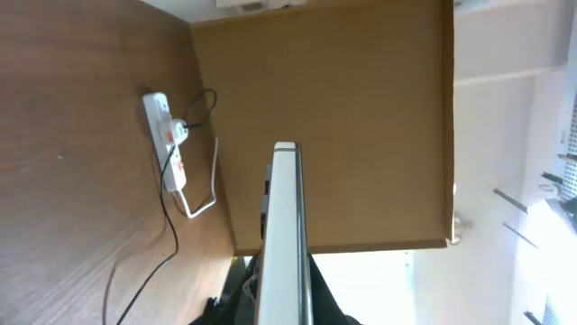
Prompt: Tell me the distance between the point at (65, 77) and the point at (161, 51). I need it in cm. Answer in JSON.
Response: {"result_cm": 33.5}

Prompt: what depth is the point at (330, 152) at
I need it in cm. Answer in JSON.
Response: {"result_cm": 99.6}

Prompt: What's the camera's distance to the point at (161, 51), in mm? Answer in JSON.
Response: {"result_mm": 687}

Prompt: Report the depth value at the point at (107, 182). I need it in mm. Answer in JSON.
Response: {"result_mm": 444}

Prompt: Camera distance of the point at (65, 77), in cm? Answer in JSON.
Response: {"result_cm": 38.6}

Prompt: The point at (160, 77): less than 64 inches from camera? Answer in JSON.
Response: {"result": true}

